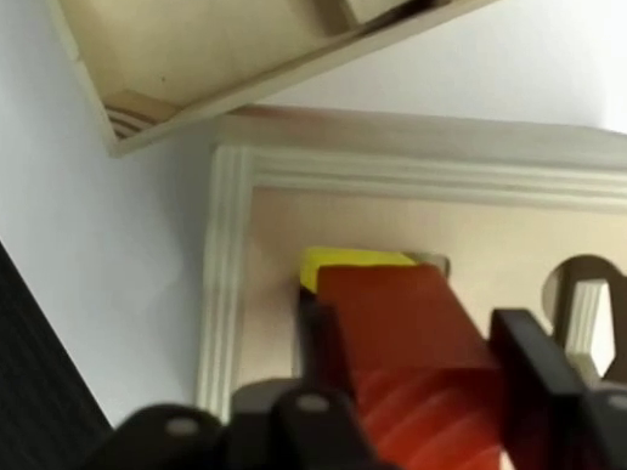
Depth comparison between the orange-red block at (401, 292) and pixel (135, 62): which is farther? pixel (135, 62)
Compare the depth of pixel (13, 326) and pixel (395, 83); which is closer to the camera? pixel (395, 83)
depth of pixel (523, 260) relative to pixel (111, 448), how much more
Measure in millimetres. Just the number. 102
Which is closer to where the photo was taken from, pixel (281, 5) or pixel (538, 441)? pixel (538, 441)
